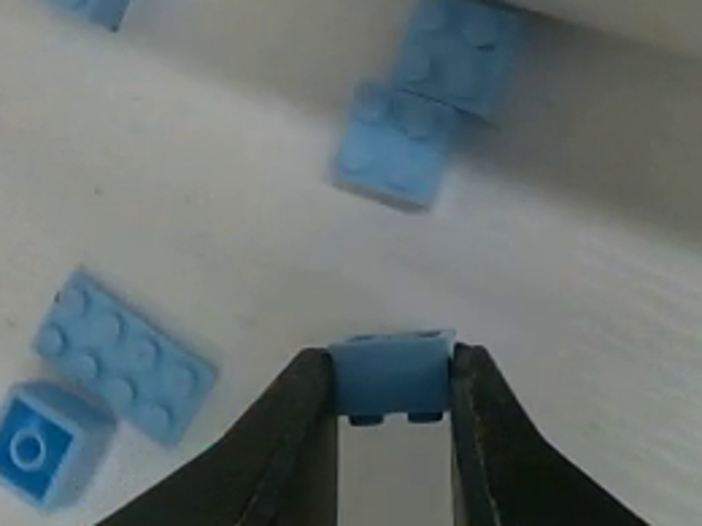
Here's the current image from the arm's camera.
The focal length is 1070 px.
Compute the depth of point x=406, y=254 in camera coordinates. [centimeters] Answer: It's roughly 17cm from the lens.
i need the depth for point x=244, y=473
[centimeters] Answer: I'd say 10cm.
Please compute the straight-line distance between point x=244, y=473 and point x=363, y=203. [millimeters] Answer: roughly 80mm
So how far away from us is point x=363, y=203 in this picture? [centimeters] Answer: About 17cm from the camera.
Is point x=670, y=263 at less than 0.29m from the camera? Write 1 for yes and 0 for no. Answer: 1
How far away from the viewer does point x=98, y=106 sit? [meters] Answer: Close to 0.19m.
